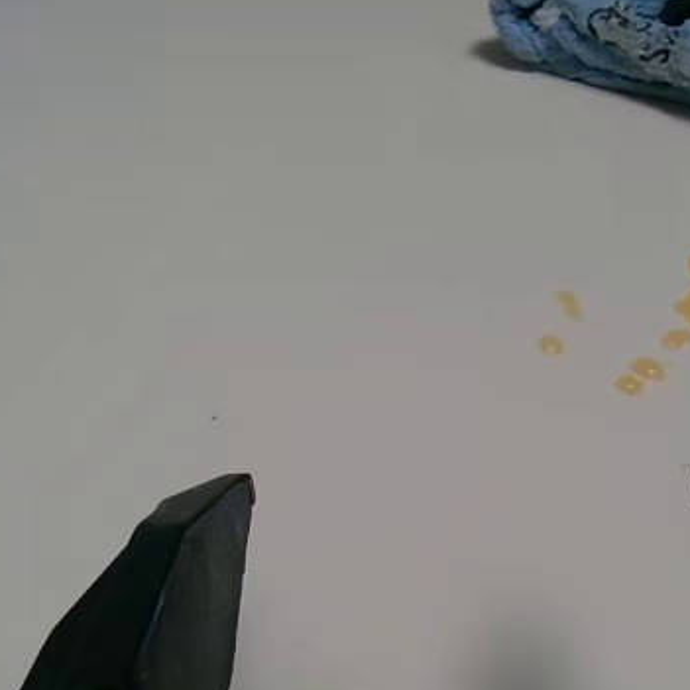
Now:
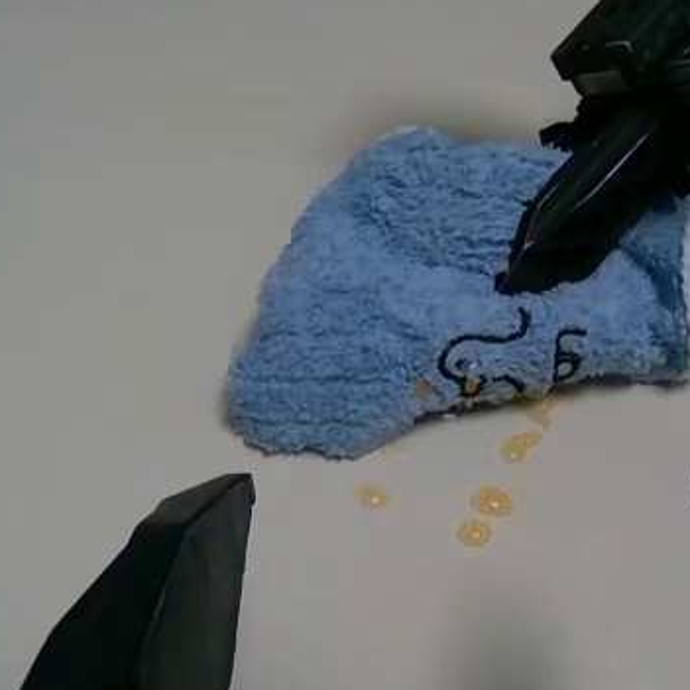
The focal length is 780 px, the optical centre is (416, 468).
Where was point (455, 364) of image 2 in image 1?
moved
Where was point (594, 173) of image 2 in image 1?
moved
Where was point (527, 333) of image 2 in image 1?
moved
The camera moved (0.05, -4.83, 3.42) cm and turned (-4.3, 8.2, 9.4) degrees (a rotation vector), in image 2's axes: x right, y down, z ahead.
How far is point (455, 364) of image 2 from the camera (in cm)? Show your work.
Match in image 1: it moved, so can't triangulate
Estimated depth ≈ 22.9 cm
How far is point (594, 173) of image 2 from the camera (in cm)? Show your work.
Match in image 1: it moved, so can't triangulate
Estimated depth ≈ 24.0 cm
